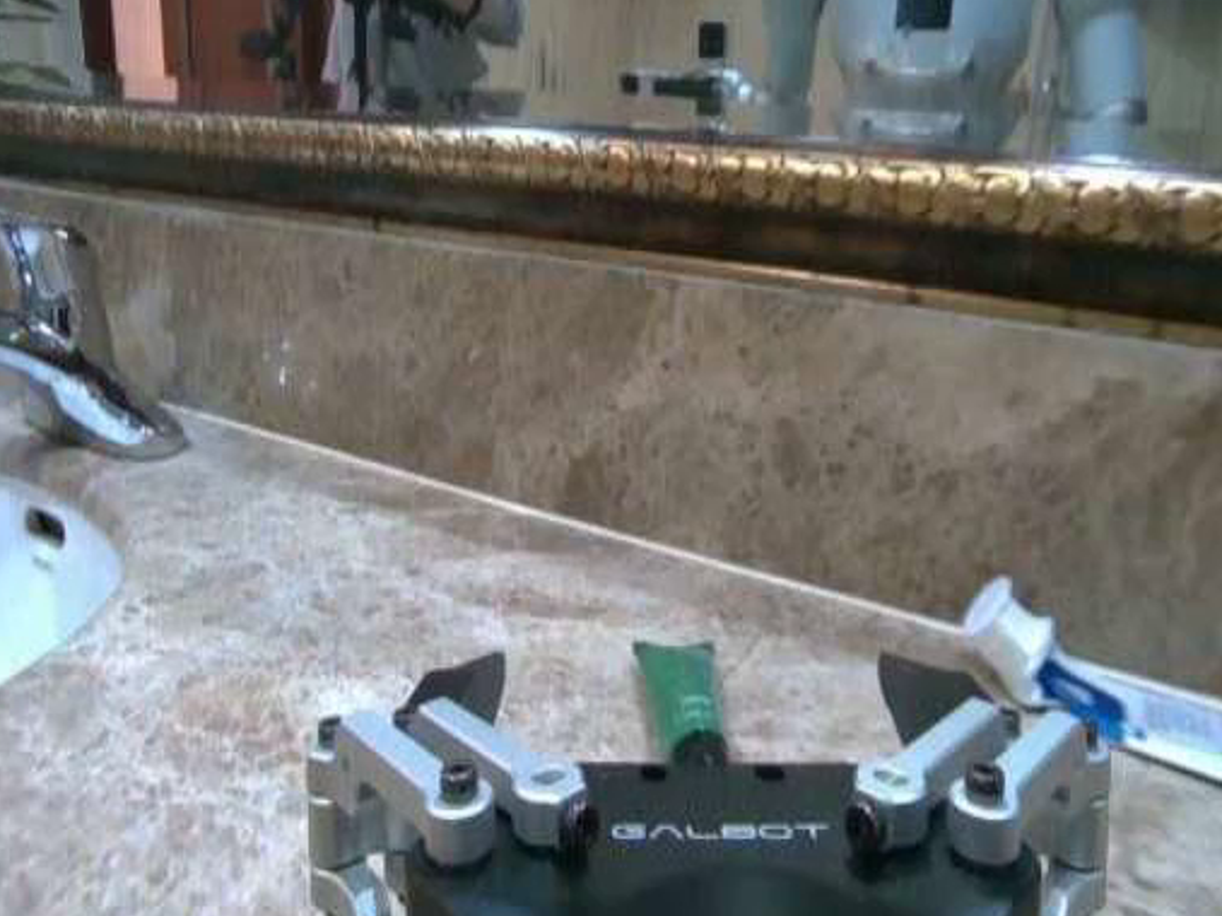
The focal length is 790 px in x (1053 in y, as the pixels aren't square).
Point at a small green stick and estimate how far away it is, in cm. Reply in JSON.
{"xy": [685, 695], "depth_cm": 30.9}
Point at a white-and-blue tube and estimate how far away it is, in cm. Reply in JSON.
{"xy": [1153, 705], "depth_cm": 35.4}
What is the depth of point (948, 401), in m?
0.392
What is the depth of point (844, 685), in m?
0.357
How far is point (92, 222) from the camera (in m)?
0.643
